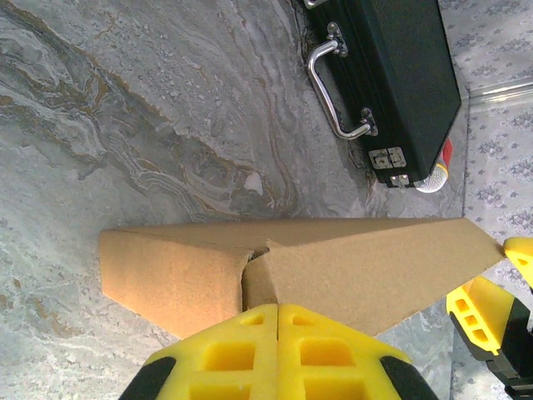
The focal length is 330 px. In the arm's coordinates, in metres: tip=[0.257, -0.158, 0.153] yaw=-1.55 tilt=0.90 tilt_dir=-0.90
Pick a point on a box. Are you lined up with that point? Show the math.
Box: pixel (361, 272)
Where the gripper would land if lowered vertically: (200, 299)
Gap right in the picture ≈ 0.053 m
Gap up in the picture ≈ 0.008 m
Picture right, in the arm's axes = (cos(yaw), sin(yaw)) = (cos(-1.55), sin(-1.55)) = (0.021, -1.000)
Picture up, in the arm's axes = (-sin(yaw), cos(yaw)) = (1.000, 0.021)
Move = gap right × picture right + gap up × picture up = 0.053 × (0.021, -1.000) + 0.008 × (1.000, 0.021) = (0.009, -0.053) m
Target = tip + move = (0.257, -0.158) + (0.009, -0.053) = (0.266, -0.211) m
Length of the move = √(0.009² + (-0.053)²) = 0.054 m
Lined up (within 0.02 m)? 0.054 ≥ 0.02, so no
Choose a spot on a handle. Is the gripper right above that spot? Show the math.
Handle: pixel (367, 125)
Where the gripper would land if lowered vertically: (200, 299)
Gap right in the picture ≈ 0.260 m
Gap up in the picture ≈ 0.131 m
Picture right, in the arm's axes = (cos(yaw), sin(yaw)) = (cos(-1.55), sin(-1.55)) = (0.021, -1.000)
Picture up, in the arm's axes = (-sin(yaw), cos(yaw)) = (1.000, 0.021)
Move = gap right × picture right + gap up × picture up = 0.260 × (0.021, -1.000) + 0.131 × (1.000, 0.021) = (0.136, -0.257) m
Target = tip + move = (0.257, -0.158) + (0.136, -0.257) = (0.393, -0.415) m
Length of the move = √(0.136² + (-0.257)²) = 0.291 m
Lined up (within 0.02 m)? 0.291 ≥ 0.02, so no
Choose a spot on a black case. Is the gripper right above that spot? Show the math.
Black case: pixel (395, 72)
Where the gripper would land if lowered vertically: (200, 299)
Gap right in the picture ≈ 0.256 m
Gap up in the picture ≈ 0.178 m
Picture right, in the arm's axes = (cos(yaw), sin(yaw)) = (cos(-1.55), sin(-1.55)) = (0.021, -1.000)
Picture up, in the arm's axes = (-sin(yaw), cos(yaw)) = (1.000, 0.021)
Move = gap right × picture right + gap up × picture up = 0.256 × (0.021, -1.000) + 0.178 × (1.000, 0.021) = (0.183, -0.252) m
Target = tip + move = (0.257, -0.158) + (0.183, -0.252) = (0.440, -0.410) m
Length of the move = √(0.183² + (-0.252)²) = 0.311 m
Lined up (within 0.02 m)? 0.311 ≥ 0.02, so no
